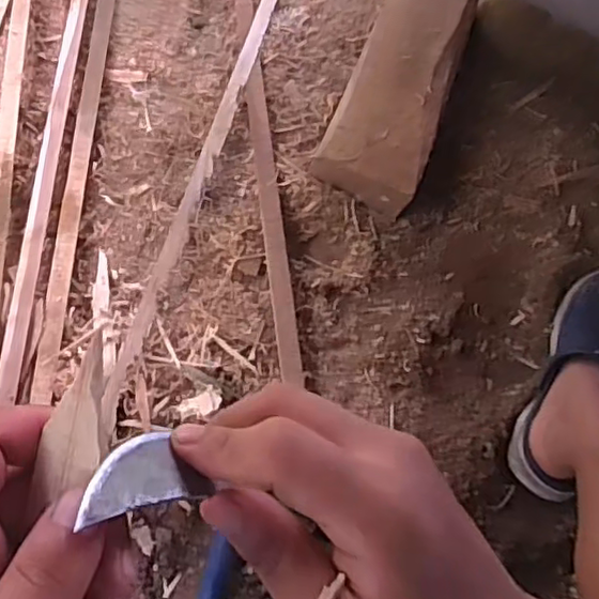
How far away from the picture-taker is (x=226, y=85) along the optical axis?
0.83 metres

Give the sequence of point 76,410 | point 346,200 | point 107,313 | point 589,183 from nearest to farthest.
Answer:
point 76,410 → point 107,313 → point 346,200 → point 589,183

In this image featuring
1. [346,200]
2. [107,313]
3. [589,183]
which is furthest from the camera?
[589,183]

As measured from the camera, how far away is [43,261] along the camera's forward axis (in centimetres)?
71.8

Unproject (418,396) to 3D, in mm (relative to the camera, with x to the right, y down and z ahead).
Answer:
(122, 99, 750)

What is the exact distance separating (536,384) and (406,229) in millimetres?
215

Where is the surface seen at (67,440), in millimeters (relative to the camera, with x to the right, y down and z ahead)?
(-73, 44, 206)

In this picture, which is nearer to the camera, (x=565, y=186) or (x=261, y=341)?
(x=261, y=341)

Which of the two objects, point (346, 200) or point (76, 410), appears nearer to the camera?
point (76, 410)

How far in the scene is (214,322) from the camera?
2.428ft

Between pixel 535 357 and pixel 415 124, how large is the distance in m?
0.30

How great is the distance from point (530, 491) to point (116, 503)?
24.70 inches

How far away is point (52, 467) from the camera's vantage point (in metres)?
0.21

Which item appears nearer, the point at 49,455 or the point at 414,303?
the point at 49,455

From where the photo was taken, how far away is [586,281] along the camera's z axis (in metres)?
0.80

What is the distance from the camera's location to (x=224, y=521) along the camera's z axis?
23.2 cm

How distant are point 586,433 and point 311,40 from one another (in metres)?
0.57

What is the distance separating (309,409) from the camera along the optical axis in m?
0.25

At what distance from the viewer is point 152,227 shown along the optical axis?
76.5cm

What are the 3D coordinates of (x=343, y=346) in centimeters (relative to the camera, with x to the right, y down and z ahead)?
(4.6, 4.9, 75.9)

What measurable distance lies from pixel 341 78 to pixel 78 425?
75.0 centimetres

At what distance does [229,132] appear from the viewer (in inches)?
31.91

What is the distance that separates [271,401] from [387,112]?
612 mm
